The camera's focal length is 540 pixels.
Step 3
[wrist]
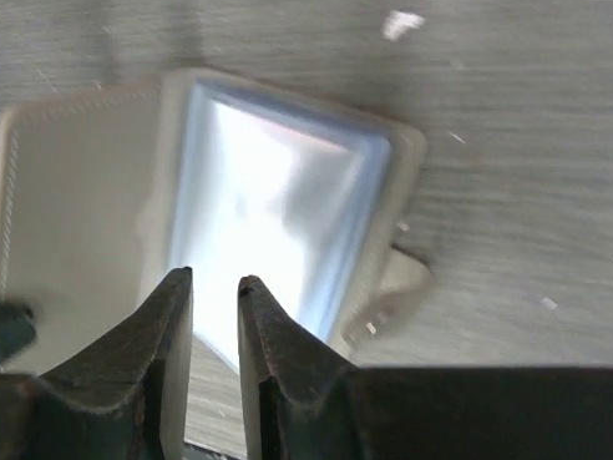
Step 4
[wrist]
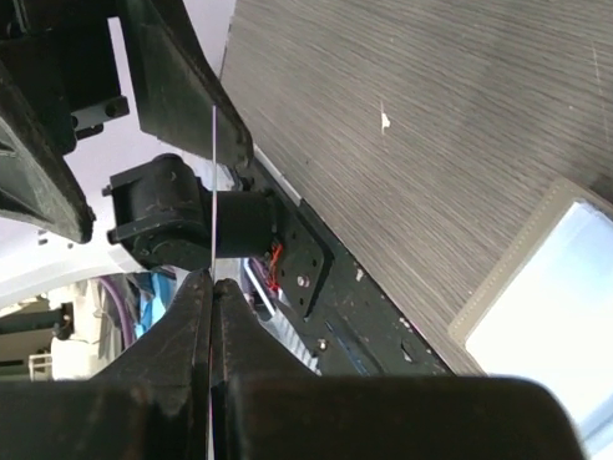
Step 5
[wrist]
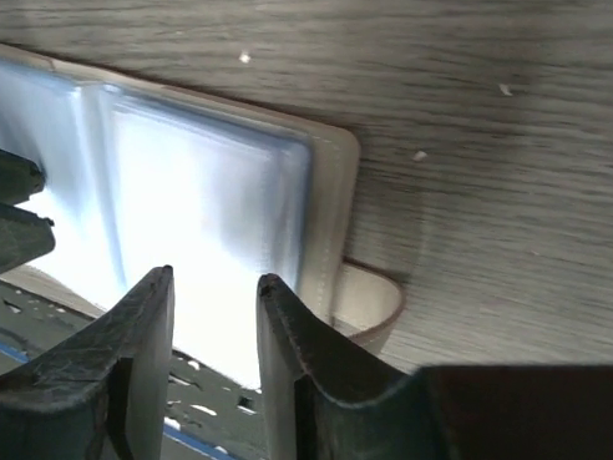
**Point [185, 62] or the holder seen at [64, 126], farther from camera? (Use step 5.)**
the holder seen at [64, 126]

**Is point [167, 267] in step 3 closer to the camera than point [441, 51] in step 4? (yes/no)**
yes

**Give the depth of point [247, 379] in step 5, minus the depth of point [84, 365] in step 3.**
12.9 centimetres

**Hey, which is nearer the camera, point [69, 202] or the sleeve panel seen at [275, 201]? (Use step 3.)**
point [69, 202]

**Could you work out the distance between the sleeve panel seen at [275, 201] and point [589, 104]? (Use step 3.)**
around 9.5 centimetres

